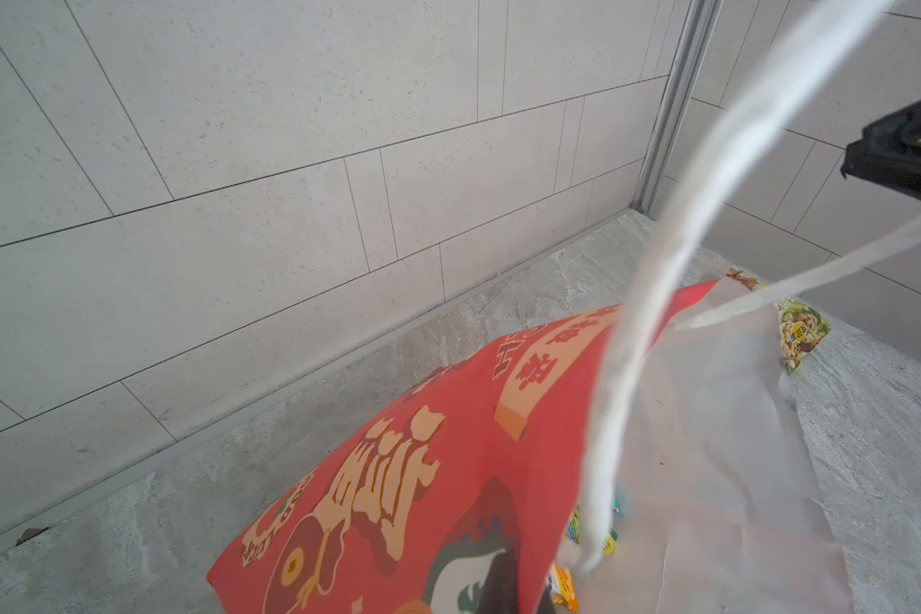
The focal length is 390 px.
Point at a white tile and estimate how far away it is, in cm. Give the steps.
Pixel: (96, 299)
Endpoints: (139, 210), (177, 353)
Apparent size = √((177 − 139)² + (353 − 210)²) = 148 px
Actual size ≈ 12.1 cm
Distance from the camera = focal length × actual size / apparent size = 390 × 12.1 / 148 = 31.9 cm
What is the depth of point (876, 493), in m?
0.406
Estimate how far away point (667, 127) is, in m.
0.710
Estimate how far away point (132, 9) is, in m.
0.245
